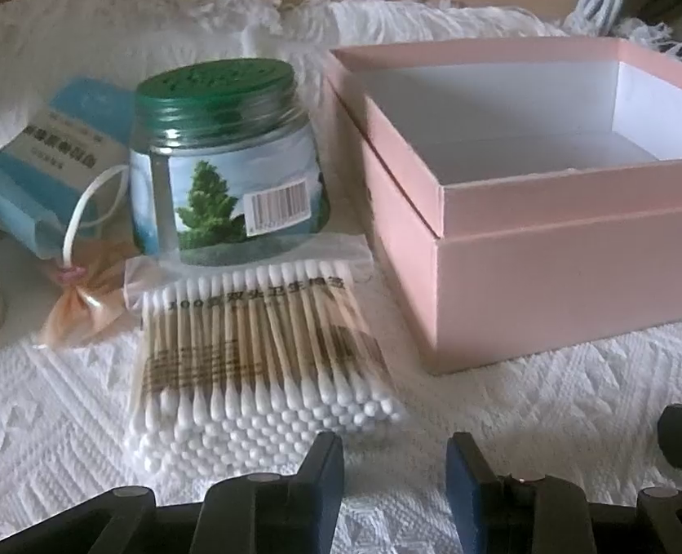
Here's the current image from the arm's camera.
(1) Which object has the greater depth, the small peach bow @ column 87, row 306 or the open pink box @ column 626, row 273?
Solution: The small peach bow.
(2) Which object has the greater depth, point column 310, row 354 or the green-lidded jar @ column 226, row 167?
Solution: The green-lidded jar @ column 226, row 167.
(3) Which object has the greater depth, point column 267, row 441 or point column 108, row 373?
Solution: Point column 108, row 373.
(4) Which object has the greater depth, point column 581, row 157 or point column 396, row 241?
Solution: Point column 581, row 157.
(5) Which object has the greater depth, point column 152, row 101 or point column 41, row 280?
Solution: Point column 41, row 280.
